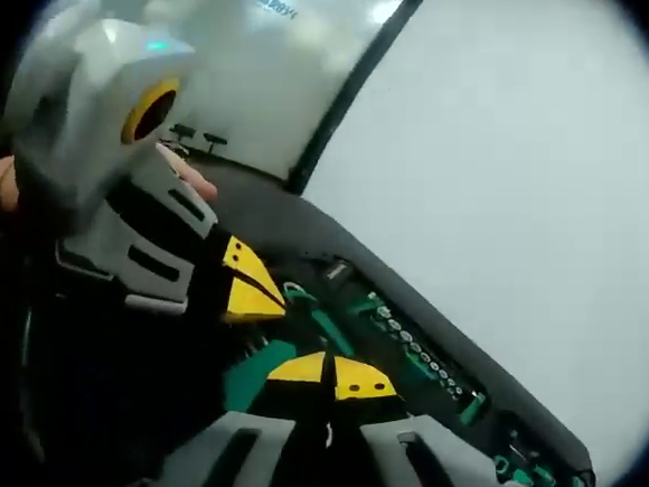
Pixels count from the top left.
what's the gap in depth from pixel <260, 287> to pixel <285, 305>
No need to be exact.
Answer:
0.04 meters farther.
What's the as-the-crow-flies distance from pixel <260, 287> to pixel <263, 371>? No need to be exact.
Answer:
0.05 meters or so.
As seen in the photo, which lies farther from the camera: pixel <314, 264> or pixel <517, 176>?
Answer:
Pixel <517, 176> is more distant.
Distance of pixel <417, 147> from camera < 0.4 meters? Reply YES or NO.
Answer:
NO
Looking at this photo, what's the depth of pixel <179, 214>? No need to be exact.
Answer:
Somewhere near 0.11 meters.
